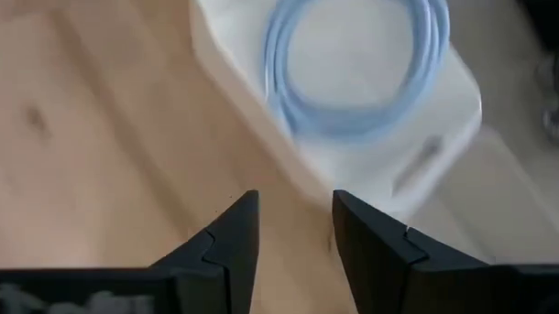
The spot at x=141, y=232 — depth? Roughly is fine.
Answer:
8in
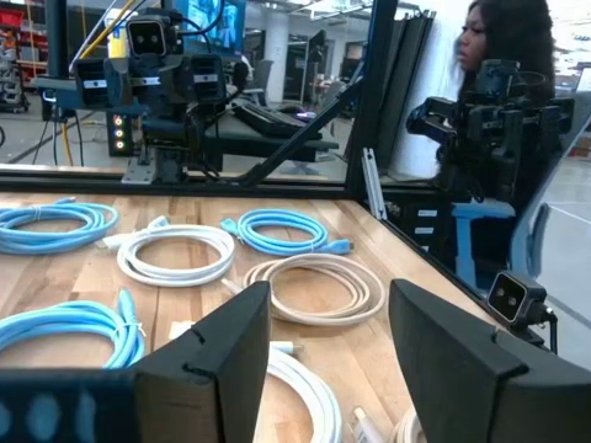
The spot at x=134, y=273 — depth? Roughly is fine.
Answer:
14in
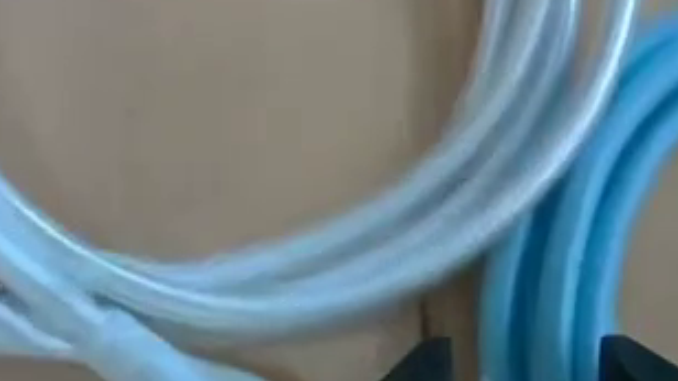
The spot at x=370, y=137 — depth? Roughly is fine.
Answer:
6in
